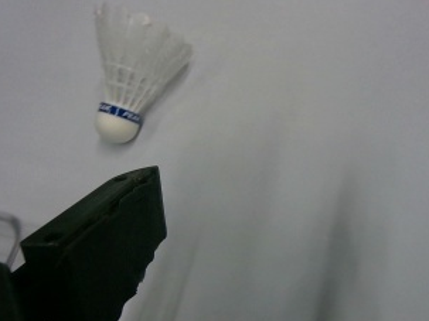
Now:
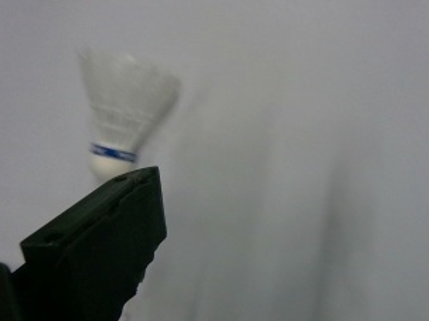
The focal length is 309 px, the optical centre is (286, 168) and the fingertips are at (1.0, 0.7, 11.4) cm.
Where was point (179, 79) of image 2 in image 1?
[190, 46]
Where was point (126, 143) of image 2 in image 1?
[135, 104]
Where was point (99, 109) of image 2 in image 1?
[110, 66]
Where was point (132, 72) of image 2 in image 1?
[145, 30]
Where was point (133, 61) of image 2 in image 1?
[147, 19]
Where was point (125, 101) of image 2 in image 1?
[136, 59]
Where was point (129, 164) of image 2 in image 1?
[137, 127]
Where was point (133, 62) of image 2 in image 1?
[147, 20]
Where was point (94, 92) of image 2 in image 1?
[106, 50]
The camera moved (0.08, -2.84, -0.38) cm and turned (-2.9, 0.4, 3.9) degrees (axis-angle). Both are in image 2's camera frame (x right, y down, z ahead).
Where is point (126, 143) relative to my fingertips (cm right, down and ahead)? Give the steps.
Match in image 1: (135, 104)
Lens distortion: small
Without the rotation = (135, 104) rotated by (2.9, -0.4, -3.9) degrees = (126, 98)
Shift in y = 98 - 143 = -45 px
Pixels from centre = 98 - 168 = -70 px
Depth = (focal length * move down - pixels from centre * move ahead) / shift = (309 * (-2.84) - (-70) * (-0.38)) / (-45) = (-877.56 - 26.6) / (-45) = -904.16 / (-45) = 20.1 cm
Right of the camera = (x - centre x) * depth / focal length = (126 - 286) * 20.1 / 309 = -10.4 cm
Down from the camera = (y - centre y) * depth / focal length = (143 - 168) * 20.1 / 309 = -1.6 cm
From the fingertips = (right, down, depth) - fingertips = (-10.4, -1.6, 20.1) - (1.0, 0.7, 11.4) = (-11.4, -2.3, 8.7) cm
Between the fingers? no
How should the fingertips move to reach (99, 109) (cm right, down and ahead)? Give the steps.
Match in image 1: (110, 66)
Lens distortion: small
Without the rotation = (110, 66) rotated by (2.9, -0.4, -3.9) degrees = (97, 61)
Shift in y = 61 - 109 = -48 px
Pixels from centre = 61 - 168 = -107 px
Depth = (focal length * move down - pixels from centre * move ahead) / shift = (309 * (-2.84) - (-107) * (-0.38)) / (-48) = (-877.56 - 40.66) / (-48) = -918.22 / (-48) = 19.1 cm
Right of the camera ≈ -11.7 cm
Down from the camera ≈ -3.7 cm
From the fingertips = (right, down, depth) - fingertips = (-11.7, -3.7, 19.1) - (1.0, 0.7, 11.4) = (-12.7, -4.4, 7.7) cm
Between the fingers? no
